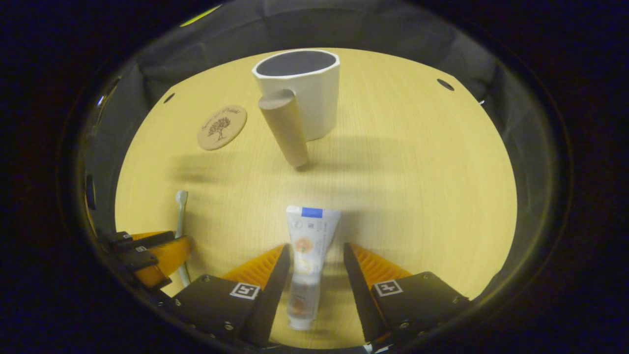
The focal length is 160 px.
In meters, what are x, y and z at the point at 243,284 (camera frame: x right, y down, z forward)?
(-0.041, 0.067, 0.066)

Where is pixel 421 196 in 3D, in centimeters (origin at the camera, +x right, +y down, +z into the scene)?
(11.9, 1.9, 14.8)

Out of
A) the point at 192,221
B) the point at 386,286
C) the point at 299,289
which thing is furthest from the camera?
the point at 192,221

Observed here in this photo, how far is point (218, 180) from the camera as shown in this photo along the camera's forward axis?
170 mm

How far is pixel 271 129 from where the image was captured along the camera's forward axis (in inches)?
3.92

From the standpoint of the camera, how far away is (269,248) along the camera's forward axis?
5.64 inches

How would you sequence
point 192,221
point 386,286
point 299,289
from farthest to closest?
1. point 192,221
2. point 299,289
3. point 386,286

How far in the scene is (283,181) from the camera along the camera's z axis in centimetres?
16.4

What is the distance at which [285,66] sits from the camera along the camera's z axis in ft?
0.42

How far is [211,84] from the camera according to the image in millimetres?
252

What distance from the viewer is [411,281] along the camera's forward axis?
62 millimetres

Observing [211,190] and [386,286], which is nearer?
[386,286]

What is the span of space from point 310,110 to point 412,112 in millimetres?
166

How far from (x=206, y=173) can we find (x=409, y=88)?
36.7 cm

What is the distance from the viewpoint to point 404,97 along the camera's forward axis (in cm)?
19.5

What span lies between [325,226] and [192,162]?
21.2cm

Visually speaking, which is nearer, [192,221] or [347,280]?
[347,280]

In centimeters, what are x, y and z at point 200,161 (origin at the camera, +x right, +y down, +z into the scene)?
(-16.4, -3.4, 18.1)

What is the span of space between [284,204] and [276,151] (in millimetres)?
71

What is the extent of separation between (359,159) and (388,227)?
0.09 metres

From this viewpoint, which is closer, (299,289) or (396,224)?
(299,289)

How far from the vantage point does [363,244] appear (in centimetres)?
13.9

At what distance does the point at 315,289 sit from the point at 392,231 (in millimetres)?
98
